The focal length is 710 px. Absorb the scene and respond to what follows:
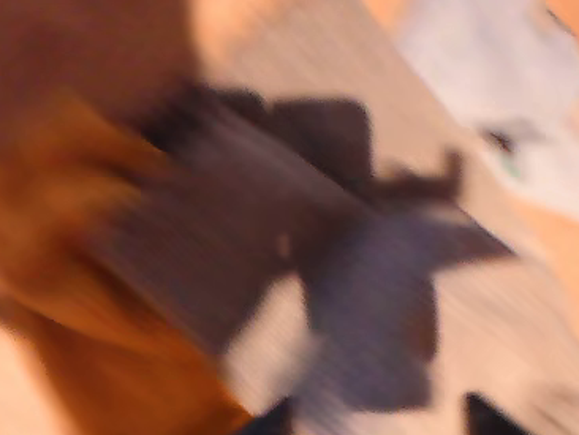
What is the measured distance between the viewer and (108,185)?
22.1cm

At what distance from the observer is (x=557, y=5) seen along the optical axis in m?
0.273

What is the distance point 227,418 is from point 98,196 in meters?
0.082

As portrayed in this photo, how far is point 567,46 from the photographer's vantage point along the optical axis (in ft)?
0.843

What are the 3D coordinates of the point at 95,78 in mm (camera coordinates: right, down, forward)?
(-65, -47, 253)

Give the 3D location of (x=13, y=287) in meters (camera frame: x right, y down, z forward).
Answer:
(-0.080, 0.021, 0.216)

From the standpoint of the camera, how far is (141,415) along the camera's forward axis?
23.3 cm

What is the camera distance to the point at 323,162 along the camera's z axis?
0.822 feet

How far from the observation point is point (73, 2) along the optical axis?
252 mm

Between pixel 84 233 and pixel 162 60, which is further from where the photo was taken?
pixel 162 60

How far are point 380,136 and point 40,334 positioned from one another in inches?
5.06

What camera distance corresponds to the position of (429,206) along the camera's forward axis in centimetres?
25.6

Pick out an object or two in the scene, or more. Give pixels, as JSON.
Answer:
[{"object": "grey socks", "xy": [361, 269]}]

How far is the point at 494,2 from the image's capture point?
256 millimetres

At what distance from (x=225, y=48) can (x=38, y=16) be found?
0.061 m

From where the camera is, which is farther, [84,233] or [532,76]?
[532,76]

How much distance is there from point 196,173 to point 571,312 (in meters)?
0.159
